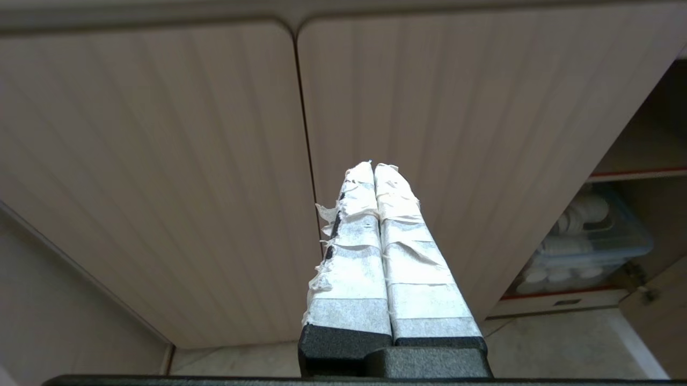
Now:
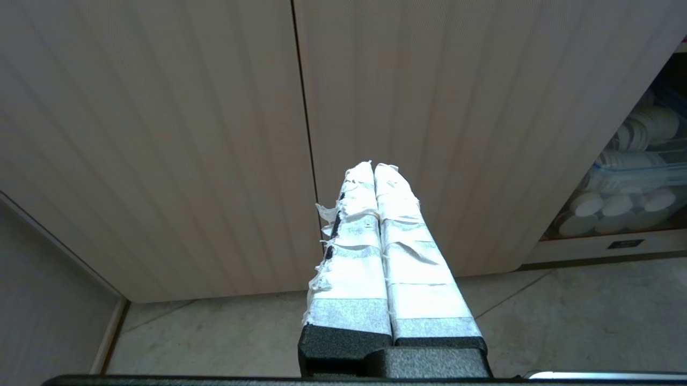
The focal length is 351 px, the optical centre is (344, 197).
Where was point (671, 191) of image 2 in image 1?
[599, 266]
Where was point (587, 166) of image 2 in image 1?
[522, 264]
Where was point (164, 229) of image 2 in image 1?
[215, 307]
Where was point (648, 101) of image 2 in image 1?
[585, 190]
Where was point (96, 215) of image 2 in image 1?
[168, 300]
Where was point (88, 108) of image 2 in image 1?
[180, 251]
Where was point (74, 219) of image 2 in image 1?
[151, 302]
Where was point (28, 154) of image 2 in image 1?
[133, 271]
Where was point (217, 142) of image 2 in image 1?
[261, 263]
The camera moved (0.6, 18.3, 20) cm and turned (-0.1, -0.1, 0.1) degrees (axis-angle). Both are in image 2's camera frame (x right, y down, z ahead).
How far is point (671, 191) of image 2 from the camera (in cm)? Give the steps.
In image 1: (599, 266)
Lens distortion: small
With the camera's turn undone = (599, 266) rotated by (0.1, 0.1, -0.1) degrees = (600, 265)
Parallax in y = 265 - 191 = 74 px
Pixels from centre = 265 - 197 = 68 px
Depth = (focal length · move down - pixels from centre · move ahead) / parallax = (351 · 18.3 - 68 · 20) / 74 = (6423.3 - 1360) / 74 = 5063.3 / 74 = 68.4 cm
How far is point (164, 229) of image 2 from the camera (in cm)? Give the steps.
In image 1: (215, 307)
Lens distortion: small
With the camera's turn undone = (215, 307) rotated by (0.1, 0.1, -0.1) degrees = (216, 306)
Parallax in y = 306 - 229 = 77 px
Pixels from centre = 306 - 197 = 109 px
Depth = (focal length · move down - pixels from centre · move ahead) / parallax = (351 · 18.3 - 109 · 20) / 77 = (6423.3 - 2180) / 77 = 4243.3 / 77 = 55.1 cm
